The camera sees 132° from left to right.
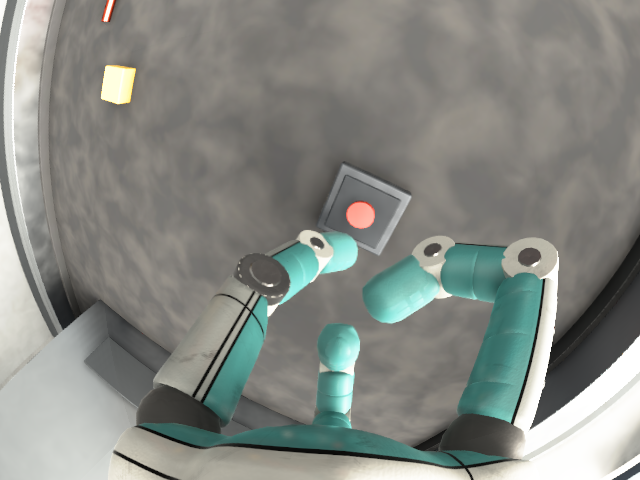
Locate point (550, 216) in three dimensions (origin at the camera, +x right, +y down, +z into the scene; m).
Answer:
(0.185, -0.019, 0.169)

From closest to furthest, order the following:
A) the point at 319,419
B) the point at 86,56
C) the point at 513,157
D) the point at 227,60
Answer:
the point at 319,419
the point at 513,157
the point at 227,60
the point at 86,56

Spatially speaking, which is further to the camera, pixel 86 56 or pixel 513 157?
pixel 86 56

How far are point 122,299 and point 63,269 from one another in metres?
0.219

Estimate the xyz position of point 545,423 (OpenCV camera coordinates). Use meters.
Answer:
(0.237, 0.193, 0.178)

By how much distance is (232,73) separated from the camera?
18.8 centimetres

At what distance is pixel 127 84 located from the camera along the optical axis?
0.203m

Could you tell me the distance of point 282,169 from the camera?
215mm

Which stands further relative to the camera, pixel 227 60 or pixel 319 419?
pixel 227 60

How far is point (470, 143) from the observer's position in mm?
168

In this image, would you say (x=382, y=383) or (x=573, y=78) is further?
(x=382, y=383)

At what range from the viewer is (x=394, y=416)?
0.324 meters

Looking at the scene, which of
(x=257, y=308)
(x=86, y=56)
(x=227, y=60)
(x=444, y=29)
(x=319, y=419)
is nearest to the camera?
(x=257, y=308)

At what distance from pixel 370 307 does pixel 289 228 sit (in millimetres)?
155

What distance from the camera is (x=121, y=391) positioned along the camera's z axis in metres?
0.305

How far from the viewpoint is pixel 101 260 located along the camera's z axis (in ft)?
1.165

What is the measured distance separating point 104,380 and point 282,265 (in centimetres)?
44.0

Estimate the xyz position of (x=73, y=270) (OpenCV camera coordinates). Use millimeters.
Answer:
(-511, 63, 416)

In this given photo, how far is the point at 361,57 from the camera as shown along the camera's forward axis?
163mm

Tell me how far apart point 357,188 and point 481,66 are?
0.420ft

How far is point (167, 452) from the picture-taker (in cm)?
3.0

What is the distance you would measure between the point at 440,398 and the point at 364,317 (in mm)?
167
